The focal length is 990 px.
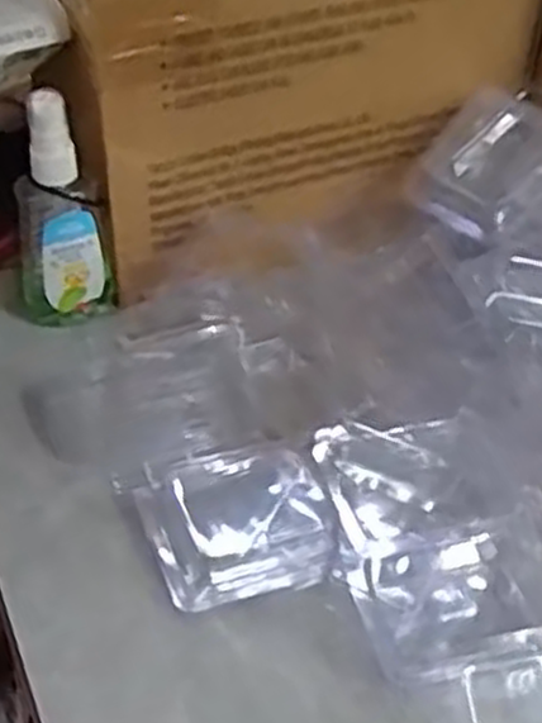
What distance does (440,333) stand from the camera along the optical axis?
0.52 metres

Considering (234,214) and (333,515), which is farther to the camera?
(234,214)

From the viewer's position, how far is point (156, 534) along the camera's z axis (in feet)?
1.51

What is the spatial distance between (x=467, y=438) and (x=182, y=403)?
0.491 feet

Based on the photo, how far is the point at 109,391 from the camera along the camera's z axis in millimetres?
533

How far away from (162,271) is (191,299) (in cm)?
2.3

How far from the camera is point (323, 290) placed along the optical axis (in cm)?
57.1

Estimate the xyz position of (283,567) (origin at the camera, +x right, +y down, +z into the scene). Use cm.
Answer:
(0.6, 9.4, 44.5)

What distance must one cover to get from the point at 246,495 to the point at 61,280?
17.5 cm

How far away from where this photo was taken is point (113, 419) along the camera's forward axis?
0.52m

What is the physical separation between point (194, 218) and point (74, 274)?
7.8cm

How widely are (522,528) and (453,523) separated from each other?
0.105 feet

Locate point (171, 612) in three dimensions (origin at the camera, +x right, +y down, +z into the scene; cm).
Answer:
(-4.5, 11.3, 43.6)

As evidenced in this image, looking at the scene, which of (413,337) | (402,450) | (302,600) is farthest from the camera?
(413,337)

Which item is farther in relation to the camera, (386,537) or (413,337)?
(413,337)

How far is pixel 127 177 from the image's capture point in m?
0.54

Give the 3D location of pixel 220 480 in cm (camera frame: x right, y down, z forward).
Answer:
(-2.4, 5.7, 47.1)

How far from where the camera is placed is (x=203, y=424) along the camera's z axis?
20.44 inches

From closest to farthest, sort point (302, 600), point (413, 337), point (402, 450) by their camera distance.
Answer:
point (302, 600) < point (402, 450) < point (413, 337)

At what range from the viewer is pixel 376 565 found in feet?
1.47

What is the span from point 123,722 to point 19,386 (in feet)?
0.70

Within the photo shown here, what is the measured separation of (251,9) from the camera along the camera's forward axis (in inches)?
20.32

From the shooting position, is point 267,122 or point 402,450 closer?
point 402,450
